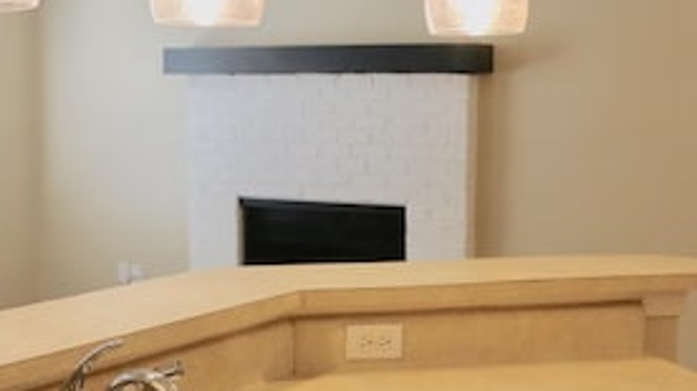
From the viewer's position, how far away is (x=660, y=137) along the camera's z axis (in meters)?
5.91

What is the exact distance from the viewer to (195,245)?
7.18 meters

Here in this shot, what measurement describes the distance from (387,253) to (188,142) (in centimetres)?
135

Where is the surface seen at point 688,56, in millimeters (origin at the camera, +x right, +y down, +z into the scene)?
(1540, -629, 5827)

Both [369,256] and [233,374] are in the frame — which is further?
[369,256]

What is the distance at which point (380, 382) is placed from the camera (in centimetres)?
263

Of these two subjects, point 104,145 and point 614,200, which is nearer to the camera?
point 614,200

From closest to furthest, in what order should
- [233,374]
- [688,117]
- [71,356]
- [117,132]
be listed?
1. [71,356]
2. [233,374]
3. [688,117]
4. [117,132]

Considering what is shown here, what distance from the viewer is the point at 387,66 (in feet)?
20.9

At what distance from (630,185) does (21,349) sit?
170 inches

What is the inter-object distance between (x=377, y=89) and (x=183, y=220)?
1550mm

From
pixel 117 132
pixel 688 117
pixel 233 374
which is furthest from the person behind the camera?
pixel 117 132

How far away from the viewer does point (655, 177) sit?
5936 millimetres

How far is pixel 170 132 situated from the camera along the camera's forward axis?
24.1ft

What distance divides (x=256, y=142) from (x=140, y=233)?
1.09 meters

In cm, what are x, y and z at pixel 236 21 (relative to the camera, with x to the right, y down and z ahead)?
(-22, -34, 258)

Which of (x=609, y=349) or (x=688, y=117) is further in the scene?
(x=688, y=117)

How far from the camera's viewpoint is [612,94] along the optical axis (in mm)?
5995

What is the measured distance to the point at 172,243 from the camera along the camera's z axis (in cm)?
743

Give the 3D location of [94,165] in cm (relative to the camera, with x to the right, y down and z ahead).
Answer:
(-147, -17, 763)

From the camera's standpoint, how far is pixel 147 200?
7.47 metres

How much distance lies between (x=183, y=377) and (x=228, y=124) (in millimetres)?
4651

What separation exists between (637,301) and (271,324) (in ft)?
2.81
